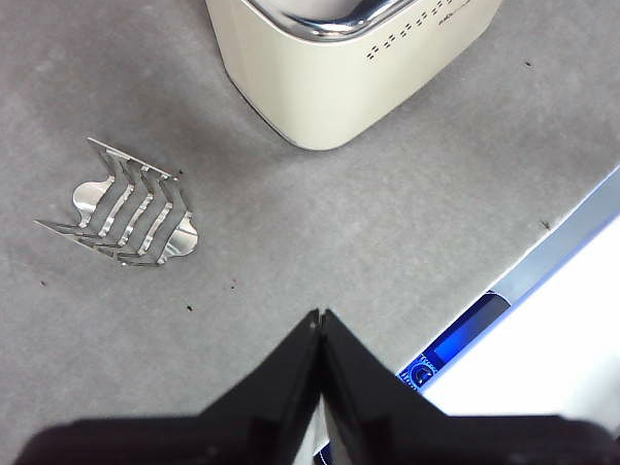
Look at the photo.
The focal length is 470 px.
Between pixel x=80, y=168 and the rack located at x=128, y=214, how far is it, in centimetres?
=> 6.4 centimetres
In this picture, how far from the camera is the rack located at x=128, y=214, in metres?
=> Estimated at 0.422 metres.
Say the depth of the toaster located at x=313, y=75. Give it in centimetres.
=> Close to 29.8 centimetres.
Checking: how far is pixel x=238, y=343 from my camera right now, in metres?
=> Somewhere near 0.396 metres.
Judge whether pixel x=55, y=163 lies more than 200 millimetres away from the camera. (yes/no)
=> Yes.
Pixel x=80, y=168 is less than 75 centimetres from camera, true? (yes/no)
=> Yes.
